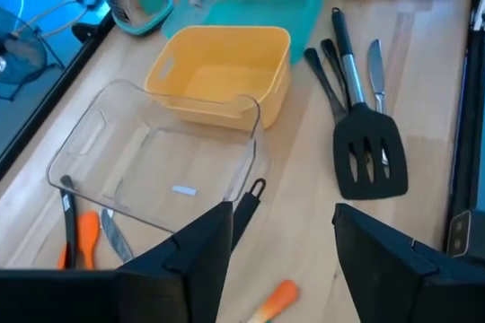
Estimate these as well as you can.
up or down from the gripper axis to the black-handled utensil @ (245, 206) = down
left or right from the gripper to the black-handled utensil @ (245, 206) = left
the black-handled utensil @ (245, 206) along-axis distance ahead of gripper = 6.4 inches
